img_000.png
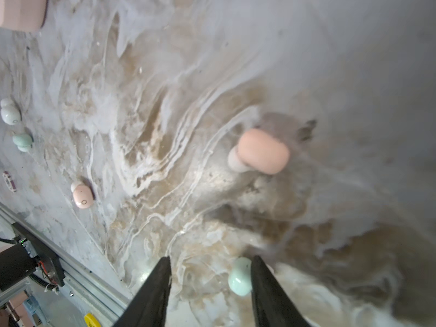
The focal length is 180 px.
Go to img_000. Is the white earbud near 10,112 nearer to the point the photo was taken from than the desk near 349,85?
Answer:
Nope.
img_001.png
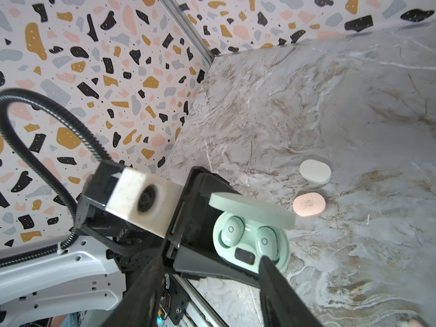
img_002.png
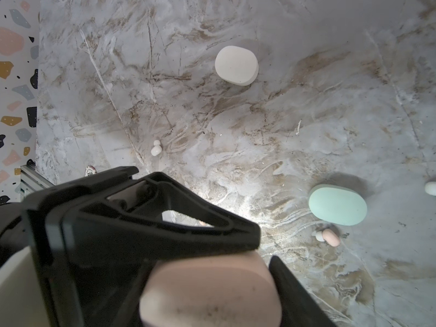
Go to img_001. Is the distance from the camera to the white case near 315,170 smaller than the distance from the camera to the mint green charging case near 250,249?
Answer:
Nope.
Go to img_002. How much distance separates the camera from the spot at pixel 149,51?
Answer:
Somewhere near 31.7 cm.
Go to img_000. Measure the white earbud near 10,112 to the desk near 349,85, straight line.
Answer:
Close to 31.7 cm.
